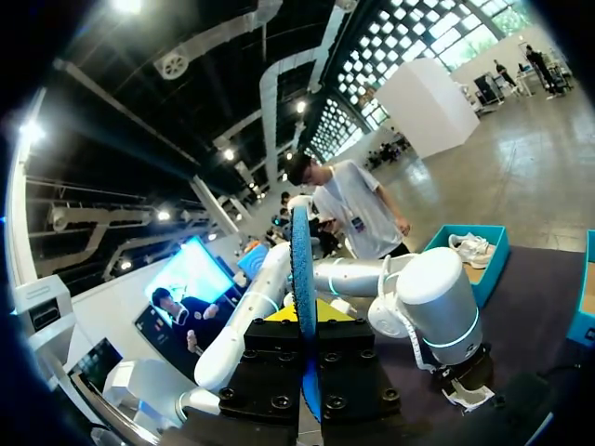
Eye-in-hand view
Tell me which of pixel 305,70 and pixel 188,203 sits nearer to the lens.
pixel 305,70
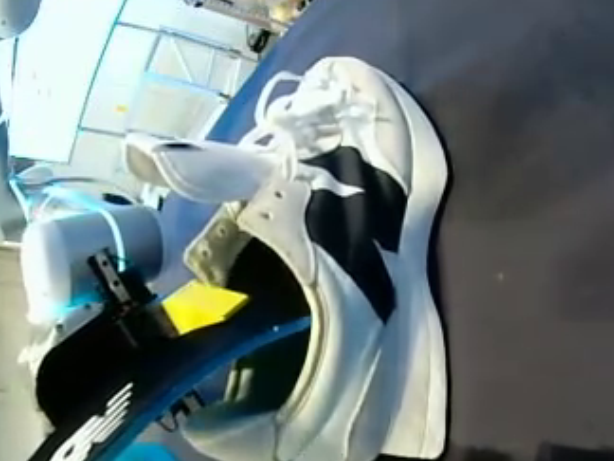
Tell me which of pixel 154,78 and pixel 487,264 sits nearer to the lens.
pixel 487,264
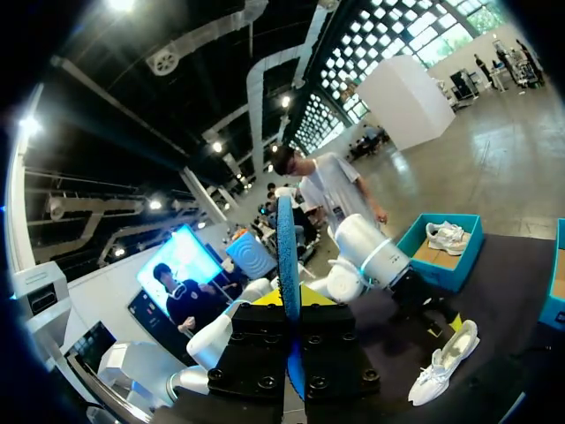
Tell me which of pixel 259,64 and pixel 253,187 sits nearer to the lens.
pixel 259,64
